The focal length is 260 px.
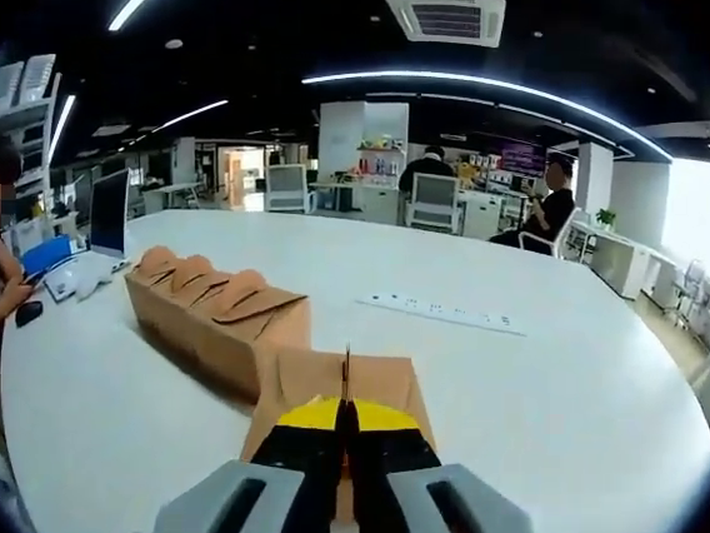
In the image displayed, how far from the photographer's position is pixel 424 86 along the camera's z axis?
3793mm

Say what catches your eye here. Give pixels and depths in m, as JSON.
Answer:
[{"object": "white table", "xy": [541, 399], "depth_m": 0.222}]

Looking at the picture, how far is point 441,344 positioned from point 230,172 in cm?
587.5

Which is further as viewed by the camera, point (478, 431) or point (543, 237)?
point (543, 237)

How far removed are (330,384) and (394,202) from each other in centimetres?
300.7

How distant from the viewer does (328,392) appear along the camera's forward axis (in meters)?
0.13

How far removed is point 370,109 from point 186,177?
414.5cm

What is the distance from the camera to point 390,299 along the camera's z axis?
446mm

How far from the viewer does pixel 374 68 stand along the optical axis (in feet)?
10.18

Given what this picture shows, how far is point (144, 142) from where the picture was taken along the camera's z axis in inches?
153.33

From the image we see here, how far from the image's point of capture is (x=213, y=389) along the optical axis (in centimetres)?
23.0

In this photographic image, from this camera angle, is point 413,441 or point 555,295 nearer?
point 413,441

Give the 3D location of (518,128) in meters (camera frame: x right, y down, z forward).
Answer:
(3.503, -2.979, 4.272)

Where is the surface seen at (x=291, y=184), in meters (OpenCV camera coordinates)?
(-0.649, -0.855, 2.592)

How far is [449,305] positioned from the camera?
43.2cm

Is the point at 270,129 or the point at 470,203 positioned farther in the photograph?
the point at 270,129

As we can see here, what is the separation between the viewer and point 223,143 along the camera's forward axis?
4781mm

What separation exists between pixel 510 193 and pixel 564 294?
2.70 m
